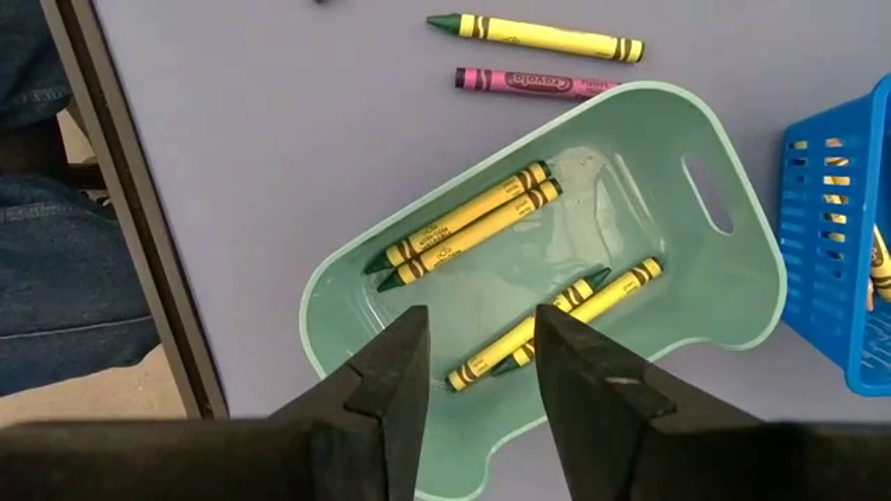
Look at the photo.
Operator: Find: distance between gripper tips and the mint-green tray at (724, 251).
Robot: 116 millimeters
